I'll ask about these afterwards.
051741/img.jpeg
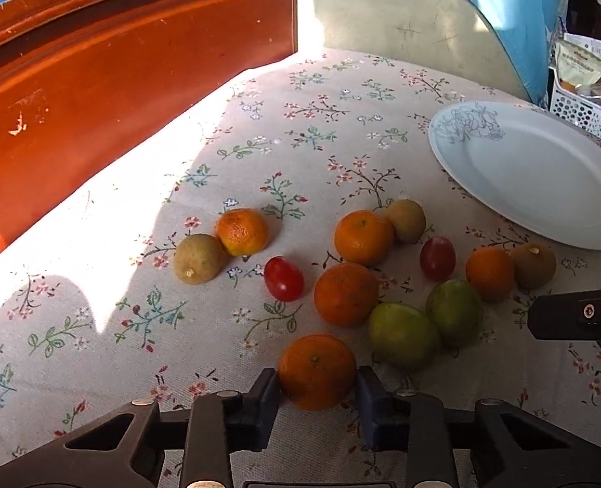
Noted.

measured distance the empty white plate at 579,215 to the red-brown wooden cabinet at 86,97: 16.0 inches
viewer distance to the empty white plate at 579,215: 9.6 inches
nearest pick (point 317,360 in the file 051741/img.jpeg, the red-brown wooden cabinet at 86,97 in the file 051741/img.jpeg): point 317,360 in the file 051741/img.jpeg
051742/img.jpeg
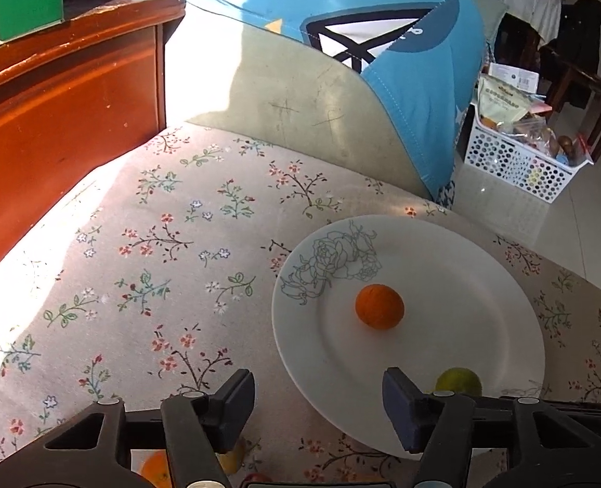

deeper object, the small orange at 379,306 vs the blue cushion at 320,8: the blue cushion
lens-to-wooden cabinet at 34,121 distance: 10.2 inches
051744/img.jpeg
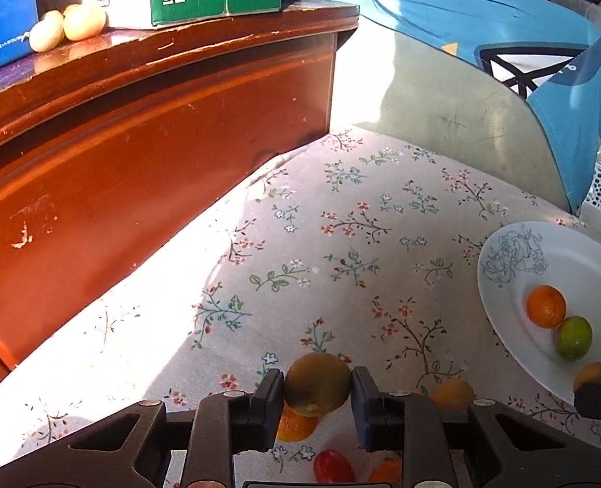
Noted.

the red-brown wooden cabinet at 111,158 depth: 9.7 inches
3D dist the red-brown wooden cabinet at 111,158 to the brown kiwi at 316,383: 8.2 inches
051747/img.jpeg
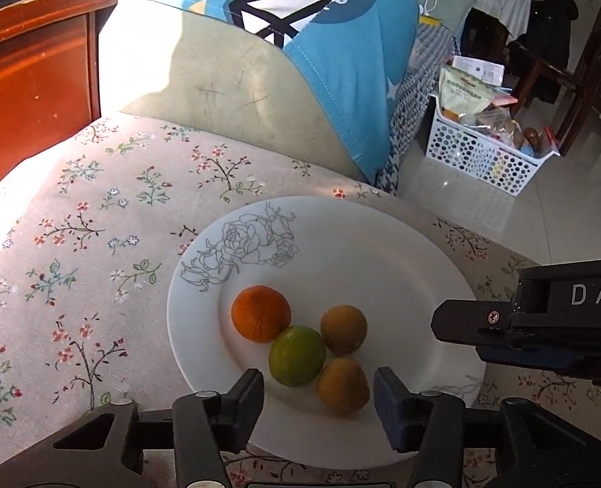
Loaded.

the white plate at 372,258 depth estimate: 11.2 inches
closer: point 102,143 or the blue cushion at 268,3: the blue cushion at 268,3
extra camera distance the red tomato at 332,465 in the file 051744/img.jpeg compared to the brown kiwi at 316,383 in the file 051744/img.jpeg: 1.2 inches
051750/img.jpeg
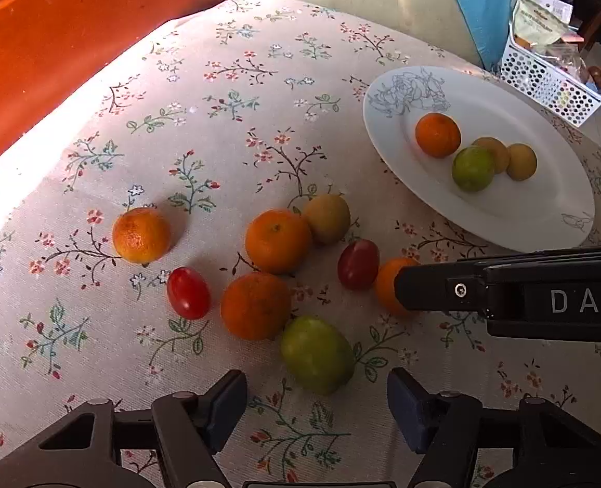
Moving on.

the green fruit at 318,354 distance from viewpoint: 6.0 inches
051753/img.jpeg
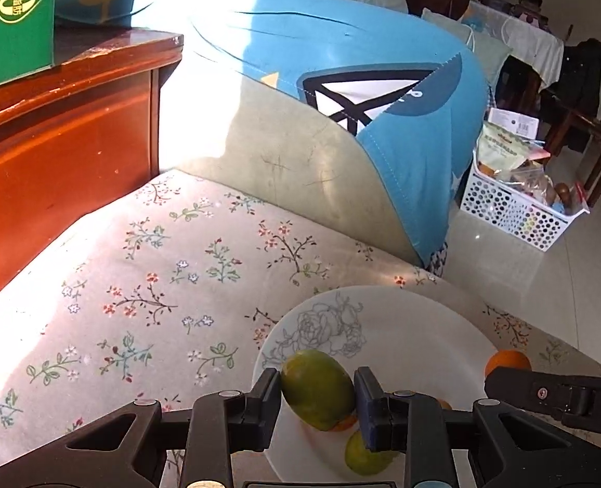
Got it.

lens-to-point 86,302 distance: 11.0 inches
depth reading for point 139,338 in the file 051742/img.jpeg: 9.4 inches
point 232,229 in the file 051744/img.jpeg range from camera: 12.9 inches
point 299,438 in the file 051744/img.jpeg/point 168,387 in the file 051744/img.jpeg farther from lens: point 168,387 in the file 051744/img.jpeg
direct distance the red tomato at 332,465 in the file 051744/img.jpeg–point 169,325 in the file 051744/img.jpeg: 5.7 inches
